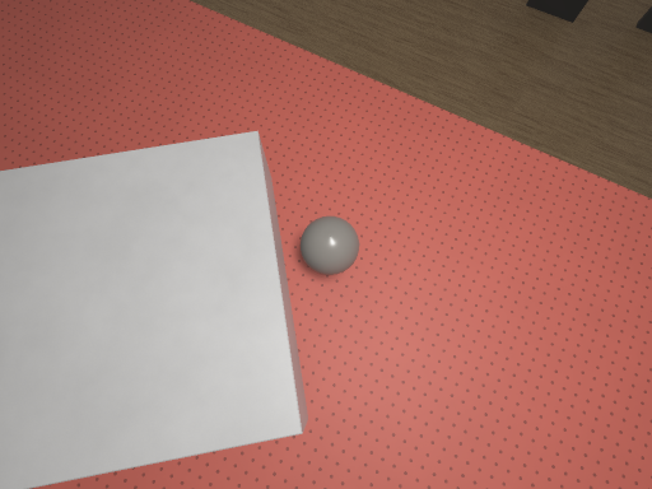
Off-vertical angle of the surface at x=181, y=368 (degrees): 90°
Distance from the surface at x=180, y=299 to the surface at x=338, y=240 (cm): 13.9 centimeters
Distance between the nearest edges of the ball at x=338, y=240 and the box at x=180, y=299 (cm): 1.9 centimeters
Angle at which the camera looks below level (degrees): 71°
